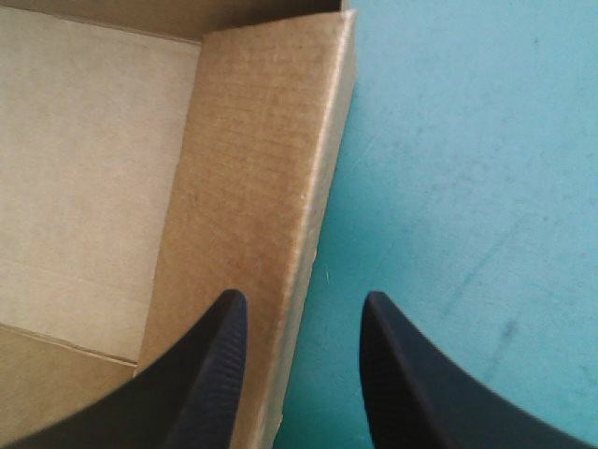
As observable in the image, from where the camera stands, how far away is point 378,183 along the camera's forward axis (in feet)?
0.785

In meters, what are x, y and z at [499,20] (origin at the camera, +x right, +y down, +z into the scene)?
(0.100, -0.091, 0.232)

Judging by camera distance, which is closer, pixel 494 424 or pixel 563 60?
pixel 494 424

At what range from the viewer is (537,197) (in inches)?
9.05

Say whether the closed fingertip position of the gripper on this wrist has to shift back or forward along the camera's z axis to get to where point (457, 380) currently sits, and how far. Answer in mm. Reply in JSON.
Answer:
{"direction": "back", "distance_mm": 43}

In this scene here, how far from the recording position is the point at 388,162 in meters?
0.239

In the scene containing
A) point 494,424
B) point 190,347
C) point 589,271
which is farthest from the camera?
point 589,271

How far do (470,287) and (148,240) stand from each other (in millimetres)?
172

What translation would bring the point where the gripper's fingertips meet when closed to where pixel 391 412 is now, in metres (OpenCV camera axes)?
(0.016, 0.008, -0.034)

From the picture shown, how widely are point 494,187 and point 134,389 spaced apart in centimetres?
20.5

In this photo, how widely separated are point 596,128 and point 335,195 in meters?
0.130

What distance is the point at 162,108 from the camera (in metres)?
0.253

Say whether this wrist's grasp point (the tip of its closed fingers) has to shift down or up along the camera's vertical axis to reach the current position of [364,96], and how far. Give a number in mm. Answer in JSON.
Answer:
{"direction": "up", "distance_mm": 87}

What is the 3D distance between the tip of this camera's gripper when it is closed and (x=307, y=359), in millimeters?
133

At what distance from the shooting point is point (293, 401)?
24.7 centimetres

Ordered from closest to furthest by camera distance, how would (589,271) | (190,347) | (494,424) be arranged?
(494,424), (190,347), (589,271)

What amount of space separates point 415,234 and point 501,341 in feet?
0.221

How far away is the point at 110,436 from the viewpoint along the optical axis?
0.060 m

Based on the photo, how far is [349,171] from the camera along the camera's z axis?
0.241m

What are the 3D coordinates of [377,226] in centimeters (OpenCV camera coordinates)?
(4.2, 1.2, 24.0)

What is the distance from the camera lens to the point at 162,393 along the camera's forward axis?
7.3 cm

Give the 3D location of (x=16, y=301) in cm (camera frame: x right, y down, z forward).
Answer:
(-16.0, 5.6, 26.5)

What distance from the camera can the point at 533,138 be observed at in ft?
0.755

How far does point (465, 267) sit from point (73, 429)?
0.207 meters

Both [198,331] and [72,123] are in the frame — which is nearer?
[198,331]

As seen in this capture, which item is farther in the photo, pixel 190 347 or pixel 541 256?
pixel 541 256

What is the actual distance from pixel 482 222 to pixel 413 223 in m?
0.034
